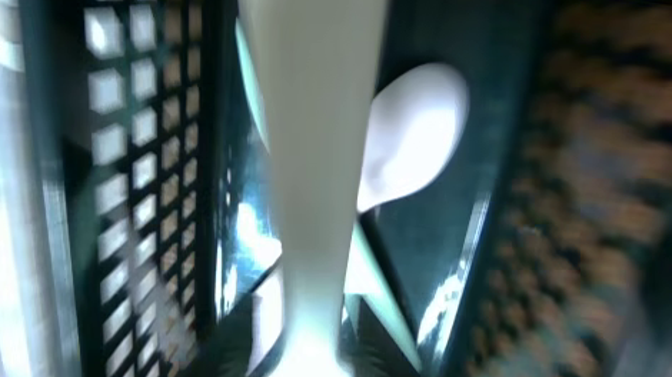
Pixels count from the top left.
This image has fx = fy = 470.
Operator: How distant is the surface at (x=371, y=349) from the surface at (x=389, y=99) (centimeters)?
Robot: 9.6
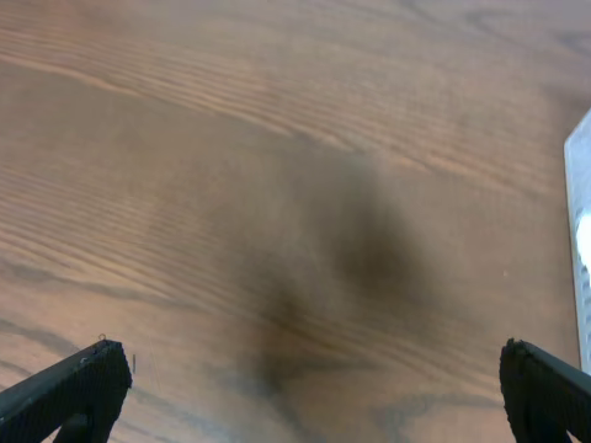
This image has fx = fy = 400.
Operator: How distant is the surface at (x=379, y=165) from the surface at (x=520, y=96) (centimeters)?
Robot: 18.6
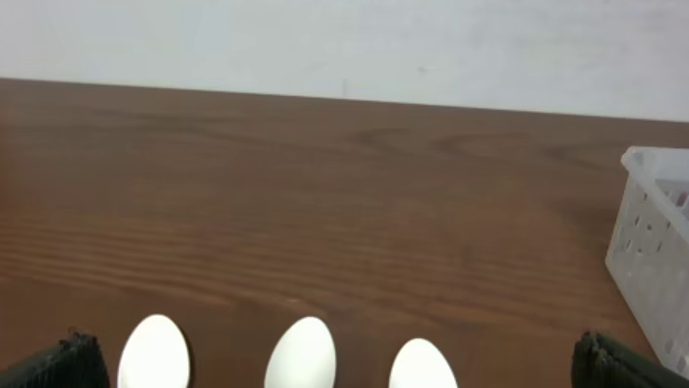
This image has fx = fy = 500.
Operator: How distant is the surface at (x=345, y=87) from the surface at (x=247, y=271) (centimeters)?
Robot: 31.1
